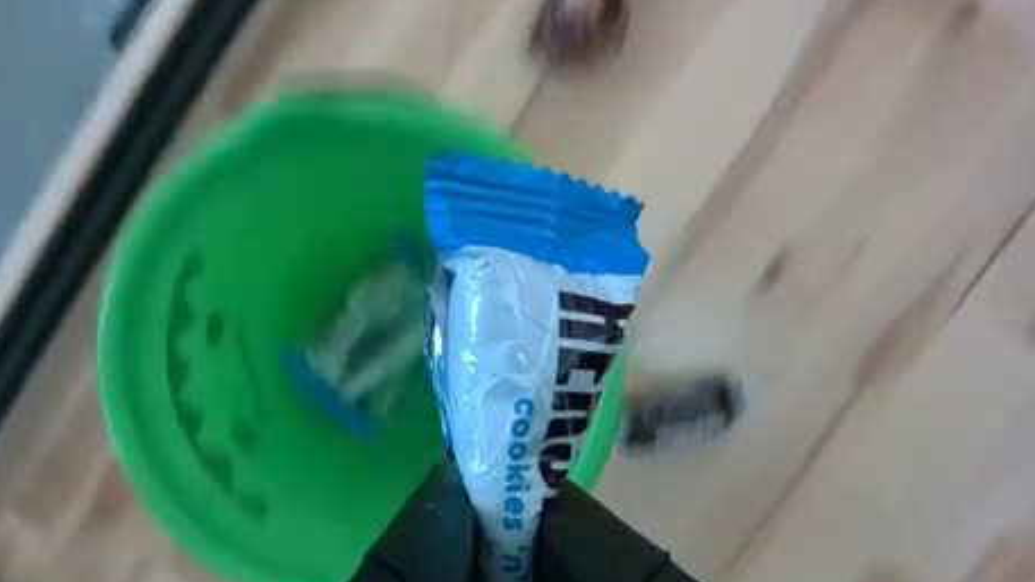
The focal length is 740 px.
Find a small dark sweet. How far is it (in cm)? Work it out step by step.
Location: (583, 21)
Endpoints: (540, 12), (626, 12)
Apparent span = 626 - 540 = 86 px
Real span ≈ 3.8 cm
Distance from the camera = focal length · real span / apparent span = 740 · 3.8 / 86 = 32.7 cm
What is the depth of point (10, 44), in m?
1.157
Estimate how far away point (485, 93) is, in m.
0.347
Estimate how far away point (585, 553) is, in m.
0.076
